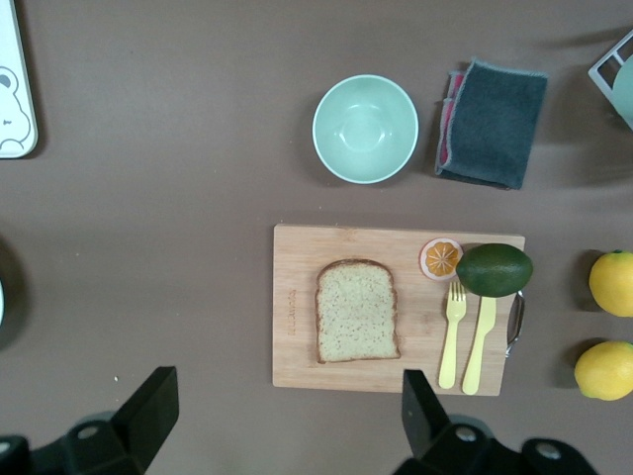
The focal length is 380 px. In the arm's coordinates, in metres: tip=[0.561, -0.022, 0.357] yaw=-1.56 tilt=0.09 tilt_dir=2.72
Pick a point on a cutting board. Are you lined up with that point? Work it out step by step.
Cutting board: at (304, 247)
Where the gripper would land: (317, 232)
Error right in the image ~ -0.018 m
Error up in the image ~ -0.020 m
Image right, in the arm's axes = (cos(yaw), sin(yaw)) = (cos(-1.56), sin(-1.56)) = (0.011, -1.000)
Image up, in the arm's axes = (-sin(yaw), cos(yaw)) = (1.000, 0.011)
Move = error right * image right + error up * image up = -0.018 * (0.011, -1.000) + (-0.020) * (1.000, 0.011) = (-0.020, 0.018) m
New position = tip + move = (0.561, -0.022) + (-0.020, 0.018) = (0.541, -0.004) m
Distance to move = sqrt((-0.020)**2 + 0.018**2) = 0.027 m
Lined up (within 0.02 m)? 0.027 >= 0.02, so no
